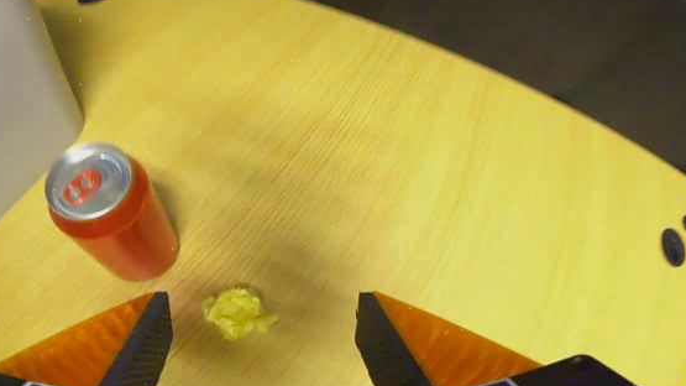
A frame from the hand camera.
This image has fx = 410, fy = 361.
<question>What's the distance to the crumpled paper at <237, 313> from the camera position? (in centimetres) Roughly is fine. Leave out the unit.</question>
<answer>27</answer>
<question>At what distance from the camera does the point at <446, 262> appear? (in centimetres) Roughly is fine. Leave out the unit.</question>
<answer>34</answer>
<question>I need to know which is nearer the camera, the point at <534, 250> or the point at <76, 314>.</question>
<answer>point at <76, 314></answer>
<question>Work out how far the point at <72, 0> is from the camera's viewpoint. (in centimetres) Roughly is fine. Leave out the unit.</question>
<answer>42</answer>
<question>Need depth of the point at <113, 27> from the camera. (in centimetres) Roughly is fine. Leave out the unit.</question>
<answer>41</answer>
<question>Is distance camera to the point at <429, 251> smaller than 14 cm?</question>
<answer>No</answer>
